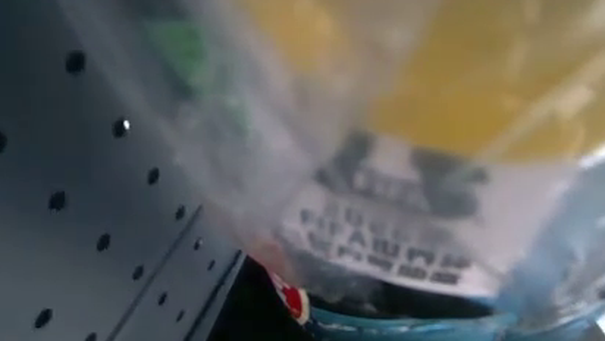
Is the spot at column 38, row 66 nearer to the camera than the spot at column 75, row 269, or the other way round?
spot at column 38, row 66
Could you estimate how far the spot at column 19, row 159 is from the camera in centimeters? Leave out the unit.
11
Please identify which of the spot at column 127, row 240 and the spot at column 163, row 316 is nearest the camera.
spot at column 127, row 240
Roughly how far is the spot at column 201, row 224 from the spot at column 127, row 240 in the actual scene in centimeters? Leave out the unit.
4
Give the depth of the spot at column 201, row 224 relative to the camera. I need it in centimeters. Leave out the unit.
20
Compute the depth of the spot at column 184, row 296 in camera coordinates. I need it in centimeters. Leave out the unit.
20
